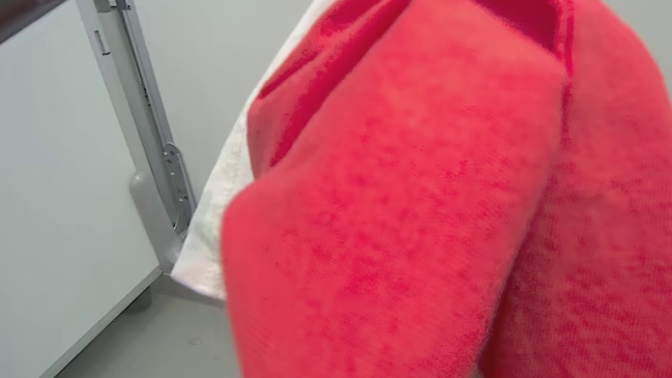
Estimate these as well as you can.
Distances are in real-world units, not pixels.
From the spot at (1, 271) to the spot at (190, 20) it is 41.8 cm.
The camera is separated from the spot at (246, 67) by 75.2 cm.
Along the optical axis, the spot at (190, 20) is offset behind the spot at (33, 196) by 10.9 cm.
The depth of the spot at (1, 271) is 61.4 cm.
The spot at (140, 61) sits 81.4 cm from the camera.
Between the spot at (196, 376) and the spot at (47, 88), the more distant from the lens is the spot at (196, 376).
